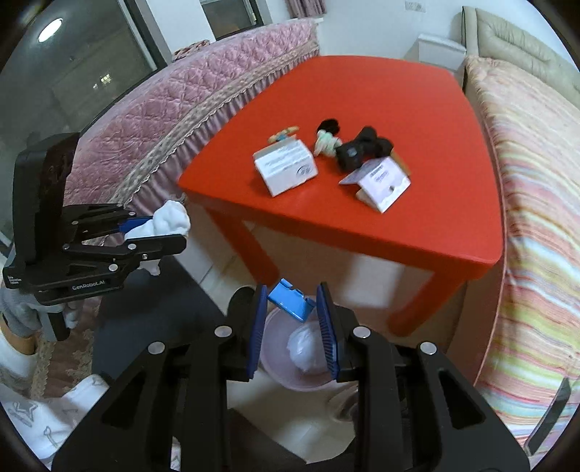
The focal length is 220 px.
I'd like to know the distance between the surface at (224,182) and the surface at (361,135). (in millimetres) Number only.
215

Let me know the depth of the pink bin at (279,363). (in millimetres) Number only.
495

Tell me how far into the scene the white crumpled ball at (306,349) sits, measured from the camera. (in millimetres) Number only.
582

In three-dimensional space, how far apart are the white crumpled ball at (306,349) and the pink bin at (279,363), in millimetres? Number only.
115

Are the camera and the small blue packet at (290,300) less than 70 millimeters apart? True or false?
false

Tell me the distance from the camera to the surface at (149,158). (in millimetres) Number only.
381

